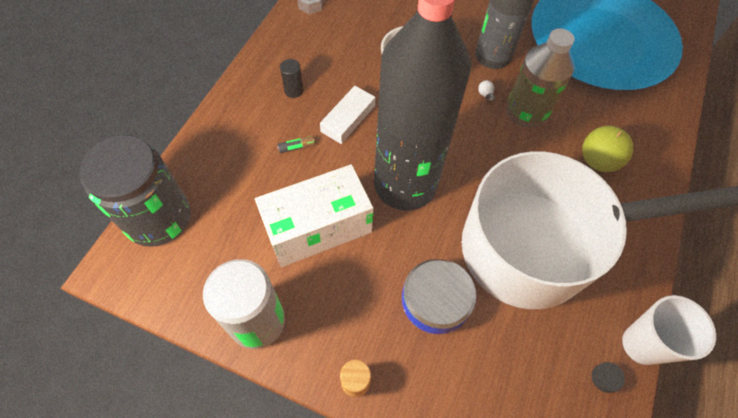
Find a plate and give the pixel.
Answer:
[613, 40]

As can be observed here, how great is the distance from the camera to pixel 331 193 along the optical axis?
0.607m

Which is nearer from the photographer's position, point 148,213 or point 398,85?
point 398,85

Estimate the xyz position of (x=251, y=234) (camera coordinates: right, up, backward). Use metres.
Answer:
(-0.153, -0.033, -0.658)

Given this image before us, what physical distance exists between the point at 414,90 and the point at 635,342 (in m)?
0.379

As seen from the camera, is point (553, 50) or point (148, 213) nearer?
point (148, 213)

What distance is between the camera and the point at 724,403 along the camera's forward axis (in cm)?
57.9

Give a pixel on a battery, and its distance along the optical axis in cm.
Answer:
(296,144), 70.9 cm

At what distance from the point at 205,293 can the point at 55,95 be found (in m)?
1.657

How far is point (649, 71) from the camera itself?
78.8cm

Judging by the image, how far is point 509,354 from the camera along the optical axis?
0.595 metres

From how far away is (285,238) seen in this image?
0.579 metres

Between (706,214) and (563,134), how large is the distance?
278mm

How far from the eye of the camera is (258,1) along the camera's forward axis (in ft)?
6.603

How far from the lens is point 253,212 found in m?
0.673

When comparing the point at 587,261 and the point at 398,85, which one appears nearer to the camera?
the point at 398,85

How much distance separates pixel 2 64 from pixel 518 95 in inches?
76.17

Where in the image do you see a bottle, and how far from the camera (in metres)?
(419, 104), 0.485 metres

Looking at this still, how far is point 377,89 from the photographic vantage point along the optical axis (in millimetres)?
775

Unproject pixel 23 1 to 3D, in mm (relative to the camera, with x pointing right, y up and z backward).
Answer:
(-1353, 812, -1983)

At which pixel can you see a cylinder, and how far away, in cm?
(291,78), 72.5 cm
